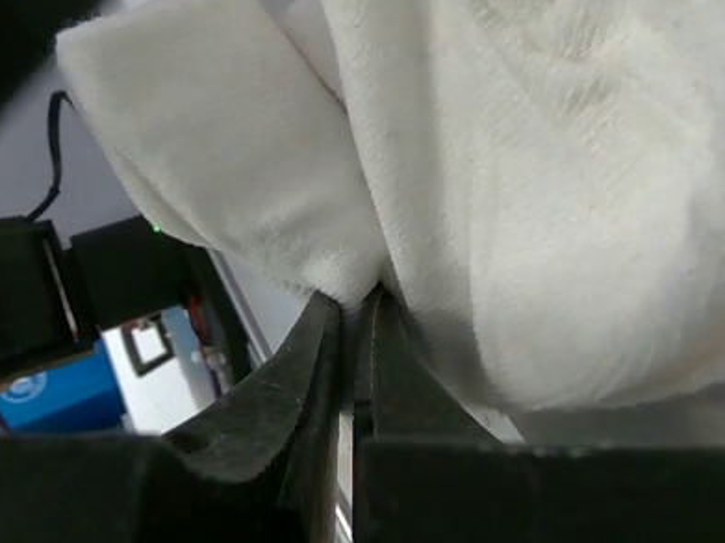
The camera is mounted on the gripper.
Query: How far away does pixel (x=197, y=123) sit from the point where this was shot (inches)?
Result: Approximately 5.2 inches.
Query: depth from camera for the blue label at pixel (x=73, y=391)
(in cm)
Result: Approximately 238.9 centimetres.
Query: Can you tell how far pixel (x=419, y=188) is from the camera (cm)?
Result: Approximately 11.2 centimetres.
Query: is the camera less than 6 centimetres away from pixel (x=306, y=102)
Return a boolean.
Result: False
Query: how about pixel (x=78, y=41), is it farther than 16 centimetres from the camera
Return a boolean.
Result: False
